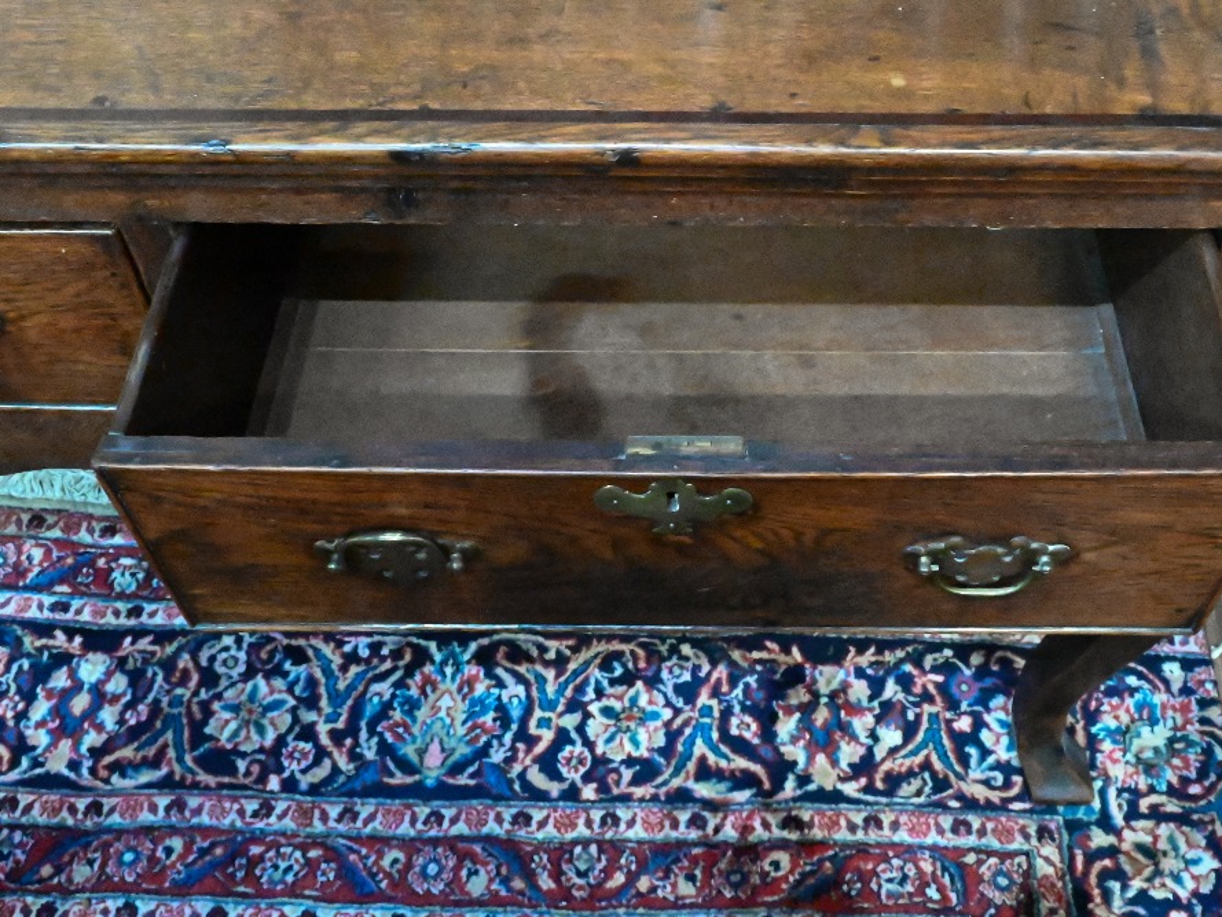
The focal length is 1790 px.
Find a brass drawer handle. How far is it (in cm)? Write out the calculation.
Position in the image: (984, 564)
Edges: (907, 565), (1068, 558)
Span in the image = sqrt((1068 - 907)^2 + (565 - 558)^2) = 161 px
True span: about 9.8 cm
Distance = focal length * true span / span in the image = 1790 * 9.8 / 161 = 109.0 cm
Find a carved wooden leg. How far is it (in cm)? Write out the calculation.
Position in the image: (1054, 705)
Edges: (1034, 799), (1087, 635)
Span in the image = sqrt((1087 - 1034)^2 + (799 - 635)^2) = 172 px
True span: about 13.4 cm
Distance = focal length * true span / span in the image = 1790 * 13.4 / 172 = 139.5 cm
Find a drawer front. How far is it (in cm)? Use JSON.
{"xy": [696, 573], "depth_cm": 111.3}
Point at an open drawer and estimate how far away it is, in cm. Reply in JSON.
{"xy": [690, 432], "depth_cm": 123.6}
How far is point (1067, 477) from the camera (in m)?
1.020
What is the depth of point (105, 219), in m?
1.106
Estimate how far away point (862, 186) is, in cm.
107.2
